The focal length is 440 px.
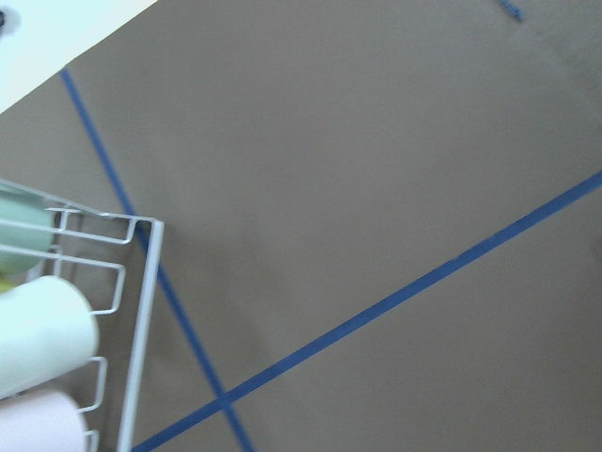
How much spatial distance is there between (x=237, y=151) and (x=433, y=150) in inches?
7.04

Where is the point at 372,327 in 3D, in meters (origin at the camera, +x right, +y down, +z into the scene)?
(0.058, 0.081, 0.359)

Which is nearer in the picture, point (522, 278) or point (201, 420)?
point (522, 278)

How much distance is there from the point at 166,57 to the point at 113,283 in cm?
23.7

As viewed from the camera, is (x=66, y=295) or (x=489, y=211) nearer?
(x=66, y=295)

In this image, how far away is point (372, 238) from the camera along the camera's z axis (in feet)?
1.221

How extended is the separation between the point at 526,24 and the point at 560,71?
0.051m

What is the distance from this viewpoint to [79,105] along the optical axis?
47.2cm

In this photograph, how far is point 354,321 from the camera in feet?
1.191

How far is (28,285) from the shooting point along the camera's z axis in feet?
1.027

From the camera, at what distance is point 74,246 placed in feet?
1.438

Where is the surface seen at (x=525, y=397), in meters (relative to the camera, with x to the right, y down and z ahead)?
(0.166, 0.126, 0.324)

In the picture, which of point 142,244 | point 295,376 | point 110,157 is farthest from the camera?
point 110,157

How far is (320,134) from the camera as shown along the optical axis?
0.401 m

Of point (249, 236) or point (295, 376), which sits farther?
point (249, 236)

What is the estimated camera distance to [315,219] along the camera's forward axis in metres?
0.387

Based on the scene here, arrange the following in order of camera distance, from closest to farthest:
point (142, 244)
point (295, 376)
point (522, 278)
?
point (522, 278), point (295, 376), point (142, 244)

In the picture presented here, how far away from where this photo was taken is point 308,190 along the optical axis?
39.3 centimetres

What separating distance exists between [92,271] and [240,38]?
0.274 metres

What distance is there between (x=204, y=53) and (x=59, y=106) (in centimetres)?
17.5

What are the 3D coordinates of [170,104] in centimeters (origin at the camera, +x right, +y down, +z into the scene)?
(-13.3, -12.5, 44.4)

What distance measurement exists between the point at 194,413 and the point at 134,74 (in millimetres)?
344

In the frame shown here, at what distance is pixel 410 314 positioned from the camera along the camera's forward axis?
0.353 meters
